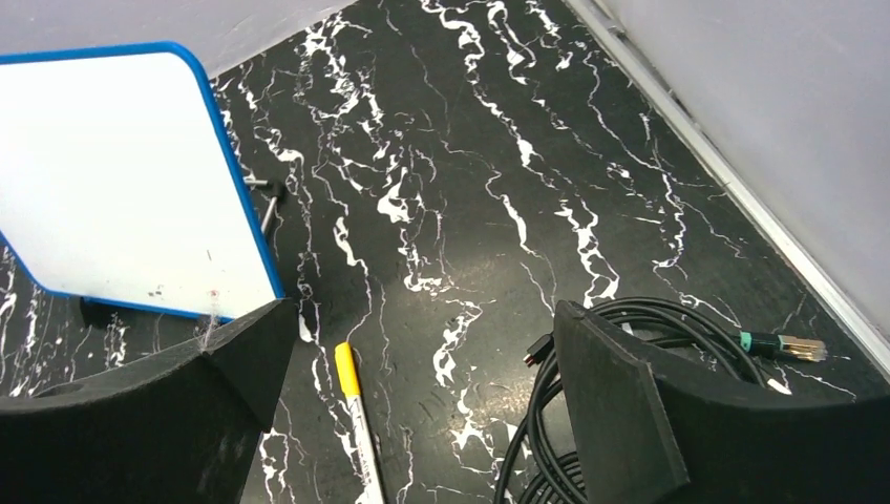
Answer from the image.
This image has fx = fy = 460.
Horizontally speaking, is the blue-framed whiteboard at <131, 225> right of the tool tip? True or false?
false
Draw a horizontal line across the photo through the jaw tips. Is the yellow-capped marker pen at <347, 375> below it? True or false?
true
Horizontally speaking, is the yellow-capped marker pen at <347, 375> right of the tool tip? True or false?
false
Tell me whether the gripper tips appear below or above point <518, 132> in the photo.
below
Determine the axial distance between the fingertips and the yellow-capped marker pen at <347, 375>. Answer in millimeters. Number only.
71
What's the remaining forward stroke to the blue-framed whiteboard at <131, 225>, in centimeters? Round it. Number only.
16
